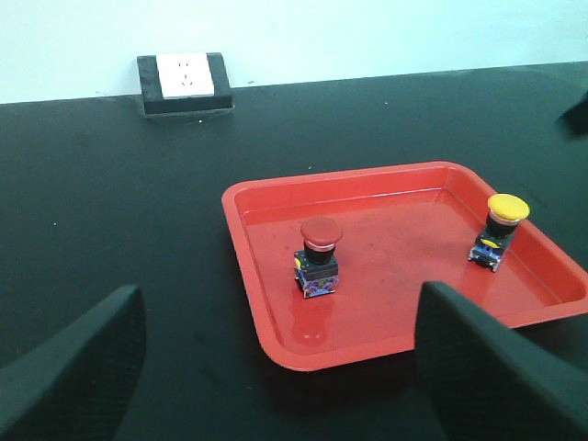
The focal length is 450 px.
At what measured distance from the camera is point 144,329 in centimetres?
11.0

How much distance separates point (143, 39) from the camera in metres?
0.769

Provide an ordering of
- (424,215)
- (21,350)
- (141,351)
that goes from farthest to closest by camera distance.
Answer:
(424,215) > (21,350) > (141,351)

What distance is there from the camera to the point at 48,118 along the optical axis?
0.721 meters

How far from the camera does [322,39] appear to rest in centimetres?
86.5

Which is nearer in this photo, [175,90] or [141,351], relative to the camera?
[141,351]

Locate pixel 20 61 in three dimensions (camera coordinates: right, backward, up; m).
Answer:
(-0.422, -0.730, 0.225)

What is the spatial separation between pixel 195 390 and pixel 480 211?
0.390 m

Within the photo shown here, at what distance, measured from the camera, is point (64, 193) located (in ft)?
1.859

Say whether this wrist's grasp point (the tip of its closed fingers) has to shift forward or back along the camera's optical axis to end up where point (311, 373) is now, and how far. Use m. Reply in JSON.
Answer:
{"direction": "forward", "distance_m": 0.255}

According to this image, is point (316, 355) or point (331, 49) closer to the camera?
point (316, 355)

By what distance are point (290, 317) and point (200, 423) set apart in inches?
4.68

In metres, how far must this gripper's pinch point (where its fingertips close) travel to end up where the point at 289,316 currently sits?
0.307

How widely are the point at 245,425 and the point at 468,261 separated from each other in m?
0.293

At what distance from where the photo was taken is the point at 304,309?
426 mm

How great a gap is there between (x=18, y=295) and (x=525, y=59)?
3.587 feet

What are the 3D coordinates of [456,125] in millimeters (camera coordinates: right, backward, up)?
(293, -777, 129)

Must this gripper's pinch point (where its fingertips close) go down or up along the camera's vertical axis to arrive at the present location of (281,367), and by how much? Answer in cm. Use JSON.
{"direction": "down", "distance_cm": 10.8}

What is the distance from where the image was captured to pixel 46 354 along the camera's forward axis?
8.2 centimetres

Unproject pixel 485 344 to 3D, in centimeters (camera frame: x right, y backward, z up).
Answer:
(3.9, -8.8, -2.7)

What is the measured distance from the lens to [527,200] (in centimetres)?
60.1

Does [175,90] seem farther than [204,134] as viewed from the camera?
Yes

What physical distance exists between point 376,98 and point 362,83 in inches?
3.09

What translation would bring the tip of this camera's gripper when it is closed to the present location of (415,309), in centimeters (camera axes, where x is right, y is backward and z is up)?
(3.2, 1.0, 0.4)

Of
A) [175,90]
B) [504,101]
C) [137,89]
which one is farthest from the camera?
[504,101]

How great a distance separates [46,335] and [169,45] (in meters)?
0.549

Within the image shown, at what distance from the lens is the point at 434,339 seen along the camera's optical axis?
0.339ft
